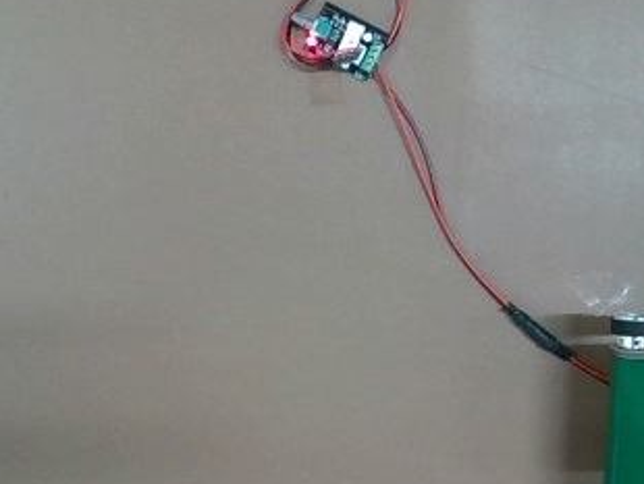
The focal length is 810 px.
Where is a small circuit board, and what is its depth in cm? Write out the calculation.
Position in the image: (341, 38)
Endpoints: (310, 23), (378, 59)
Apparent size = sqrt((378 - 310)**2 + (59 - 23)**2) = 77 px
Physical size ~ 5.1 cm
Depth = focal length * physical size / apparent size = 810 * 5.1 / 77 = 53.6 cm
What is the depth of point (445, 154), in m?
0.561
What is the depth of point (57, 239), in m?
0.567
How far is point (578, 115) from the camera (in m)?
0.558
